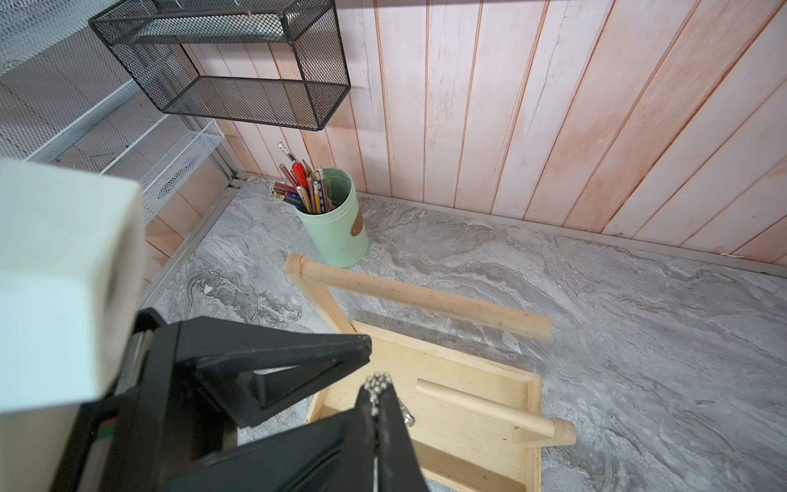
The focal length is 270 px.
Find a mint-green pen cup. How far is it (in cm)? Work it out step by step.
Position in the image: (337, 231)
Opposite edges: (308, 233), (358, 205)
Apparent size = √((358 - 308)² + (233 - 205)²) = 57 px
Physical size ≈ 9.6 cm
Distance from the camera = focal length × physical size / apparent size = 270 × 9.6 / 57 = 45.5 cm
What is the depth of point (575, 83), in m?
0.361
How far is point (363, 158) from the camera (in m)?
0.596
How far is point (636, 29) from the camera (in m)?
0.304
